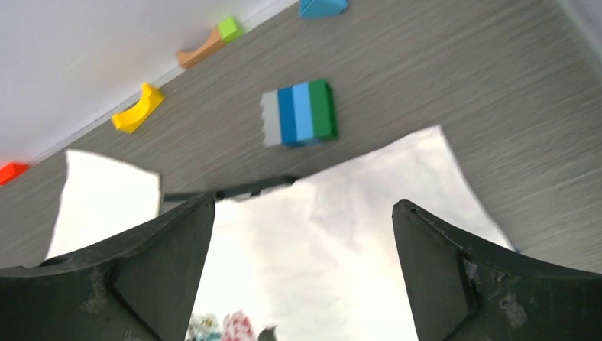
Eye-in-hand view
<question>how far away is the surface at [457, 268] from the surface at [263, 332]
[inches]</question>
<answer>13.4 in.</answer>
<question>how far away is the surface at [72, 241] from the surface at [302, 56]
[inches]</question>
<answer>17.3 in.</answer>
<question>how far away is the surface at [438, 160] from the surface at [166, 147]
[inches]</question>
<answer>14.0 in.</answer>
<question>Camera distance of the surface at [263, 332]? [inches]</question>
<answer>14.8 in.</answer>
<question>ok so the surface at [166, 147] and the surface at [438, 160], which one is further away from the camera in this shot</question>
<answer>The surface at [166, 147].</answer>
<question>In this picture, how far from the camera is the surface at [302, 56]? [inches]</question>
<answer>16.1 in.</answer>
